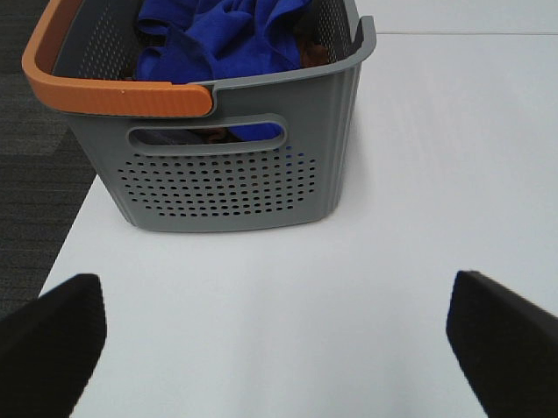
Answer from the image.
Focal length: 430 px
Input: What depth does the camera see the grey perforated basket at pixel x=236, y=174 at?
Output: around 370 mm
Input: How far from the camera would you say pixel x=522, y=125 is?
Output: around 530 mm
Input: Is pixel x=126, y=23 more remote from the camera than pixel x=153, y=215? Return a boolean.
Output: true
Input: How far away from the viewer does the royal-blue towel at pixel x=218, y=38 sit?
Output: around 517 mm
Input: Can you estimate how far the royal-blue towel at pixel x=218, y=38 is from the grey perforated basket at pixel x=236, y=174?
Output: around 232 mm
